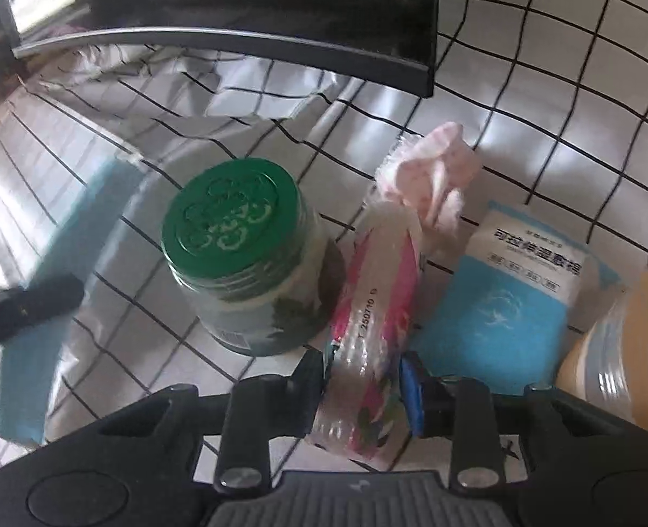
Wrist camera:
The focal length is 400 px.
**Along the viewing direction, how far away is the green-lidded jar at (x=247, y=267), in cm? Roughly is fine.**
15 centimetres

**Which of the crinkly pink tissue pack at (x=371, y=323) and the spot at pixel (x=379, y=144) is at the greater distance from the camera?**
the spot at pixel (x=379, y=144)

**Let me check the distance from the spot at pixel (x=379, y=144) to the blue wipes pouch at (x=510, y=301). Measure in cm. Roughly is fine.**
14 centimetres

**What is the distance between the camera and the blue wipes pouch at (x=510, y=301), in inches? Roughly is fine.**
6 inches

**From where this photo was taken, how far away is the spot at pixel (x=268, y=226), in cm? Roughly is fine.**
16 centimetres

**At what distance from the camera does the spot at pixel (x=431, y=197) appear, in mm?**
185 millimetres

